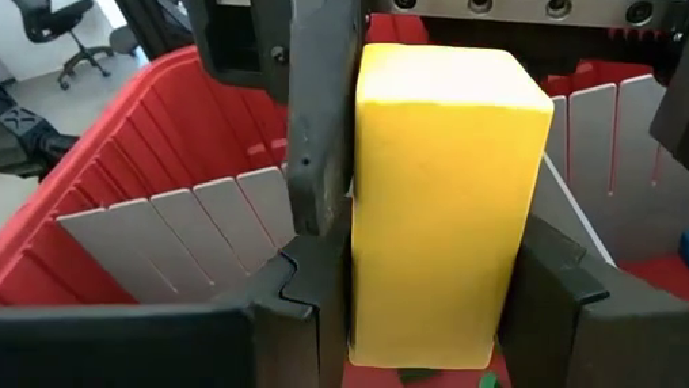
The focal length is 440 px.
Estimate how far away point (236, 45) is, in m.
0.146
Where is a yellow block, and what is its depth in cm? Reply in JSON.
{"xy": [455, 110], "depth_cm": 6.9}
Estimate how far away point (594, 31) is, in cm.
13.1
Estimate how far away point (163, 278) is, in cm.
34.6
